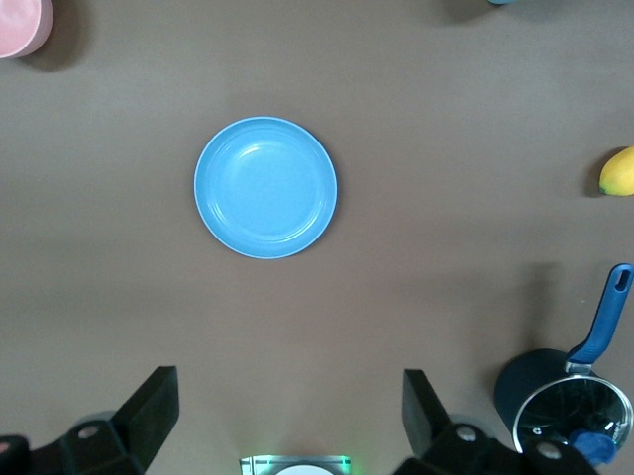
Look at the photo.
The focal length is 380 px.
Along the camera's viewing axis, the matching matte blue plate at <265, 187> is 55 cm out.
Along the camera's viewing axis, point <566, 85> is 52 cm out.
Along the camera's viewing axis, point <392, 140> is 54 cm out.
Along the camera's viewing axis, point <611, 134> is 54 cm out.
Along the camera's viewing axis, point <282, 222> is 56 cm out.
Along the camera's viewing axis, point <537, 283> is 59 cm out.
